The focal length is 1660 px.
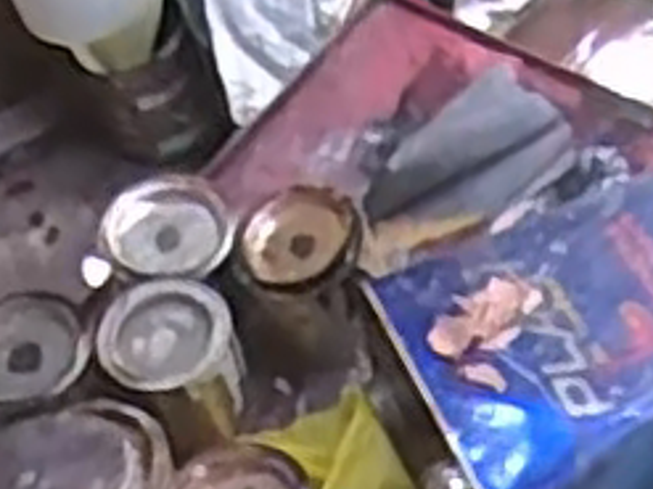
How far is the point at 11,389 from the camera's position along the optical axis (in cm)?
90.3

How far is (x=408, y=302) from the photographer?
805 millimetres

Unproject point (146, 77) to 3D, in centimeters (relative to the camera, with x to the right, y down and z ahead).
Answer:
(-20.0, -18.8, 194.7)

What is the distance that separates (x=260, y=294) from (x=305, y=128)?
183 millimetres

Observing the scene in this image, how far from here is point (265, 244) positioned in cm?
90.2

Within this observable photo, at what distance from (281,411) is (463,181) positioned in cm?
17.2

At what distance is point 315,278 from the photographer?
2.932 feet

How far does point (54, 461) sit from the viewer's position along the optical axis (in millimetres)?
720

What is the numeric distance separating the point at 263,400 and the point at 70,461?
0.223 metres

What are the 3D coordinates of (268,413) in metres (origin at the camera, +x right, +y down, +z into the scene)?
(-0.032, 0.094, 0.928)

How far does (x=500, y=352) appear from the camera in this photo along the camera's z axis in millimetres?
772

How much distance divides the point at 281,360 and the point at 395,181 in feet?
0.399

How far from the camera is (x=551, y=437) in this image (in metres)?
0.746

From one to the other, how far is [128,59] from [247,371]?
3.470 feet

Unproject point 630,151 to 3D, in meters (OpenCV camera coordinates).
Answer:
(0.183, -0.056, 0.990)

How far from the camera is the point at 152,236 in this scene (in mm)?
931

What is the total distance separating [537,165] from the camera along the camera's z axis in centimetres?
98.1
